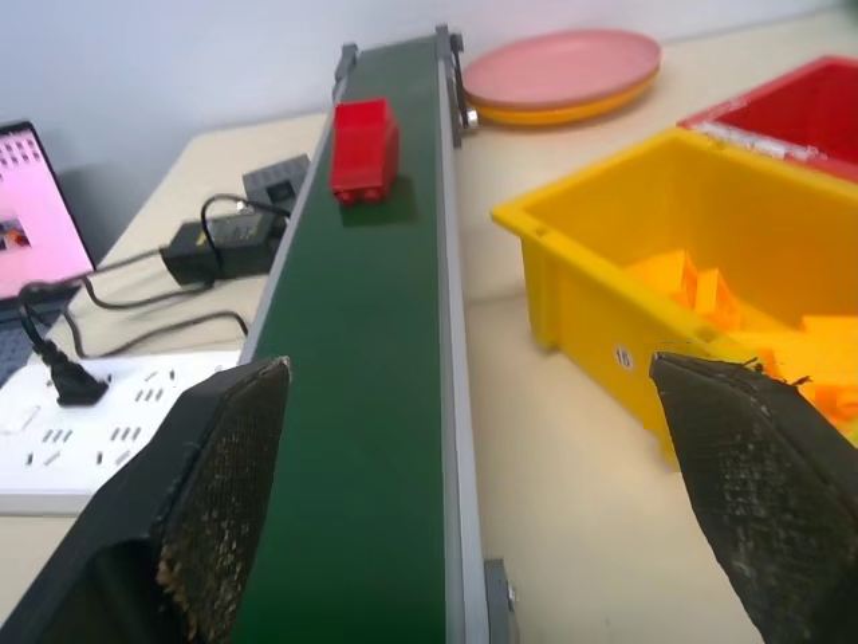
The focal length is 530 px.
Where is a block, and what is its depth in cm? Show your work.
Pixel: (361, 149)
Edge pixels: (364, 101), (364, 200)
Span in the image = 200 - 101 = 99 px
Real span ~ 6.0 cm
Depth = focal length * real span / span in the image = 530 * 6.0 / 99 = 32.1 cm
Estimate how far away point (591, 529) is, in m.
0.21
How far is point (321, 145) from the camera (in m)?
0.41
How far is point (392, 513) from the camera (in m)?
0.16
